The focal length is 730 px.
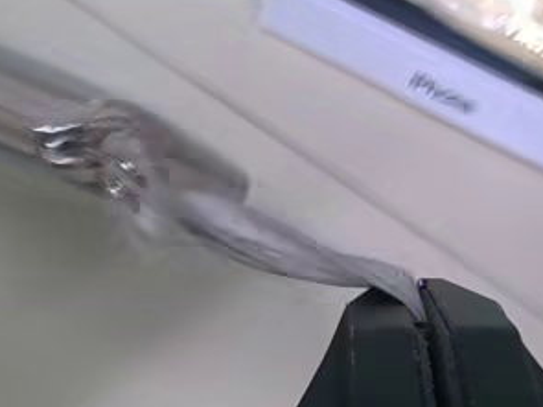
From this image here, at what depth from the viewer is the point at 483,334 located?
7.4 centimetres

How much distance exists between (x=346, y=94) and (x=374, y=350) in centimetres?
26.7

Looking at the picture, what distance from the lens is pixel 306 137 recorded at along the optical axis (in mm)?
307

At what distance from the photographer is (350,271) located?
0.10 meters

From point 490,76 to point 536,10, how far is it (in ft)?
0.11

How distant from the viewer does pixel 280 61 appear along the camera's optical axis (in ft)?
1.10

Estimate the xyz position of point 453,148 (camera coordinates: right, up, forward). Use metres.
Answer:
(0.082, 0.025, 0.324)

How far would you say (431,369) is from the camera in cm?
7.5

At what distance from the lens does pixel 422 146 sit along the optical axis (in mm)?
320

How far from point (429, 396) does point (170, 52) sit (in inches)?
10.68

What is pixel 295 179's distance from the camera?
289 mm

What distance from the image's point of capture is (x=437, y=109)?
32.7cm

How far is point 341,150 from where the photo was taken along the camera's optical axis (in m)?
0.31

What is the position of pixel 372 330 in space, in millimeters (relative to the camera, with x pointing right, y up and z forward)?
(11, -14, 77)

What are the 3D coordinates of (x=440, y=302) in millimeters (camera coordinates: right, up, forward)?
(20, -11, 82)
